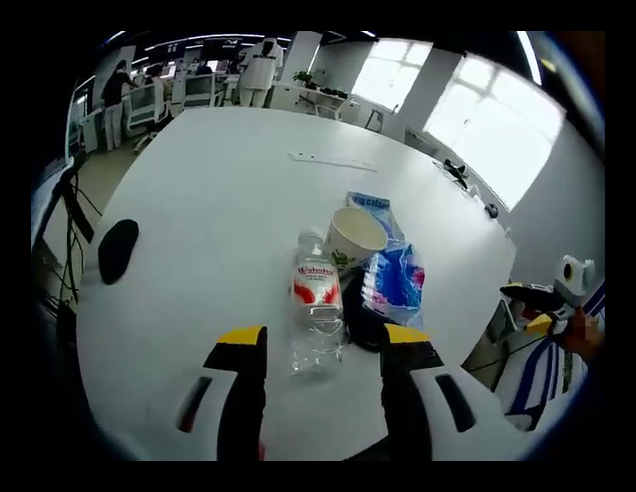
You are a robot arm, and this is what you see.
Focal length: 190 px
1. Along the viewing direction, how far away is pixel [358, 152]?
approx. 629 millimeters
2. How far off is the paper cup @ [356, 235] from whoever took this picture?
approx. 235 millimeters
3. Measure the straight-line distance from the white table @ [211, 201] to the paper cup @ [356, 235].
approx. 239 millimeters
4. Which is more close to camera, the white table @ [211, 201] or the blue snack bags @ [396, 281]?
the blue snack bags
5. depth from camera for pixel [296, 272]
approx. 195 millimeters
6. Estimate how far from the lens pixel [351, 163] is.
approx. 540 millimeters
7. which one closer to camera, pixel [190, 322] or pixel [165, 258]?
pixel [190, 322]
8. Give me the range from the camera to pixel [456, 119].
approx. 1714 millimeters
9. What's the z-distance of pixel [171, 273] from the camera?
approx. 179 millimeters
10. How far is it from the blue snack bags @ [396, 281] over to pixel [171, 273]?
approx. 293 millimeters
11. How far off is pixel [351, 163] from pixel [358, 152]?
approx. 131 millimeters
